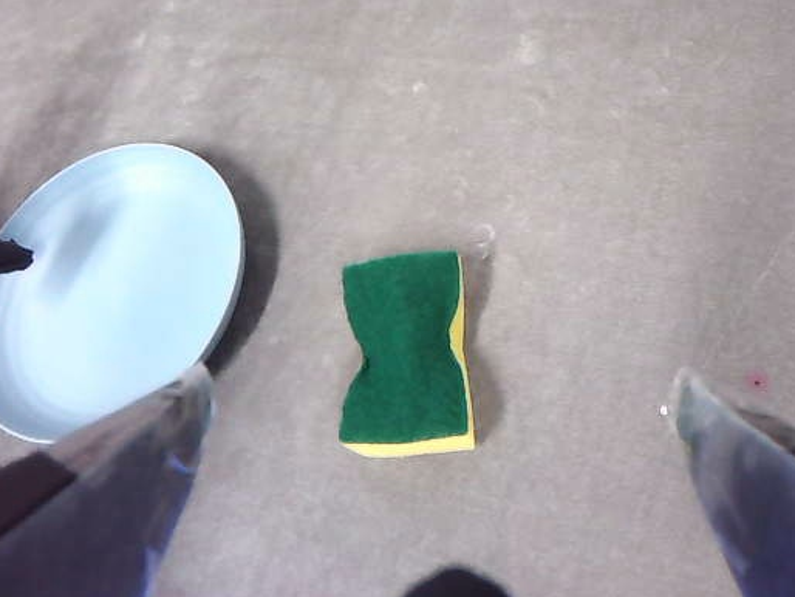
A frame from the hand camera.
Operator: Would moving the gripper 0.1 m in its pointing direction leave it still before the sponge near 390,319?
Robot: yes
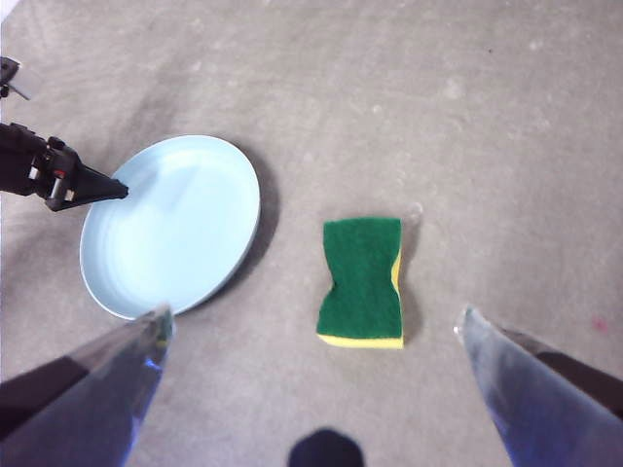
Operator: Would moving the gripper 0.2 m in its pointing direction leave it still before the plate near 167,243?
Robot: yes
